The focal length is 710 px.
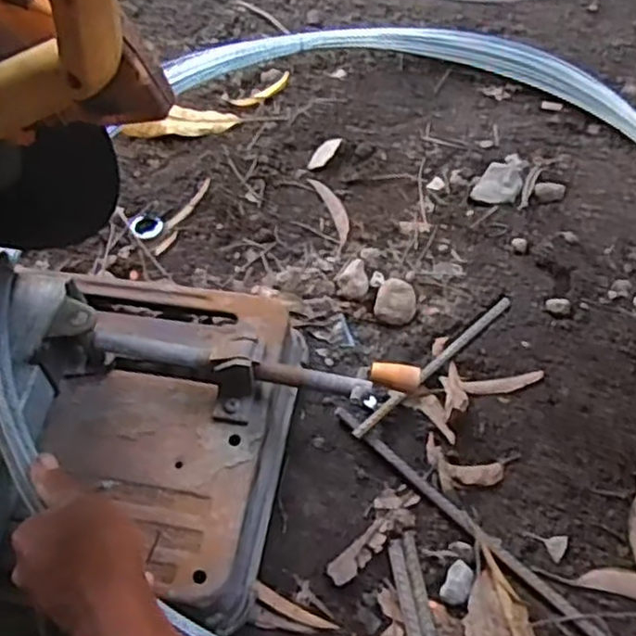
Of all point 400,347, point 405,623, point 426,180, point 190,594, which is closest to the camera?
point 190,594

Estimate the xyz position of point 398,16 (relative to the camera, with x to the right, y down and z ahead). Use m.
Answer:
(0.102, -0.383, 0.902)

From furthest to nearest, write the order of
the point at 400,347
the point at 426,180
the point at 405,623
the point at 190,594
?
the point at 426,180, the point at 400,347, the point at 405,623, the point at 190,594

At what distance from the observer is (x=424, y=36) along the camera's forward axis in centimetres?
83.6

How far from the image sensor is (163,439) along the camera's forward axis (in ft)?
1.882

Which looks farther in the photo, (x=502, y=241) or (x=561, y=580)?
(x=502, y=241)

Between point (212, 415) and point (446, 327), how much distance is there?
0.252 meters

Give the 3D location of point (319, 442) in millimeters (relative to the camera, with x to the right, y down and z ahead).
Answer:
(1, 114, 655)

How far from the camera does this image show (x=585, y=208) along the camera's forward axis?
75.0cm

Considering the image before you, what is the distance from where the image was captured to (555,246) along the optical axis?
73.0cm

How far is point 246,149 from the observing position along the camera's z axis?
822 millimetres

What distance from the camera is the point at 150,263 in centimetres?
75.8

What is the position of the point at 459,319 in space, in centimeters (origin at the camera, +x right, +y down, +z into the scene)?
(13.8, 0.1, 70.0)

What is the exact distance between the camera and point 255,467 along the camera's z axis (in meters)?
0.564

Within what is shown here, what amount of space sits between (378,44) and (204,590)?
2.078ft

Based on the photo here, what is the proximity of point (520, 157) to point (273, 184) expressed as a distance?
275 millimetres

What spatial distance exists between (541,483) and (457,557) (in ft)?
0.327

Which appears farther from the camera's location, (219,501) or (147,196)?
(147,196)

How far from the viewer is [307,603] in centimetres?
58.8

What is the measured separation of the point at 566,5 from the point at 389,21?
217 mm

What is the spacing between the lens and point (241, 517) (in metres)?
0.544

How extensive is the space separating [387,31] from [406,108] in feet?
0.308

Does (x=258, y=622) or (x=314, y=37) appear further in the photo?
(x=314, y=37)
